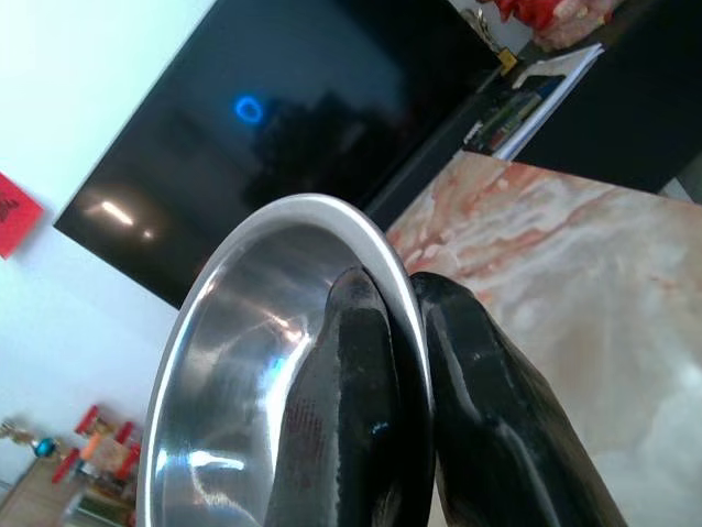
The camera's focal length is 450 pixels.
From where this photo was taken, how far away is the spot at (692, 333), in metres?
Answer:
0.238
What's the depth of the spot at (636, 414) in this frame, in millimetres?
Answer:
235
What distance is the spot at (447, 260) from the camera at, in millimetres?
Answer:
506
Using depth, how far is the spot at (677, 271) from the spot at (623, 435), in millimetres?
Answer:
107
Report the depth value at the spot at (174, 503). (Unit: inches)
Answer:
5.8
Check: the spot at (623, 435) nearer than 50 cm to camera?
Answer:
yes
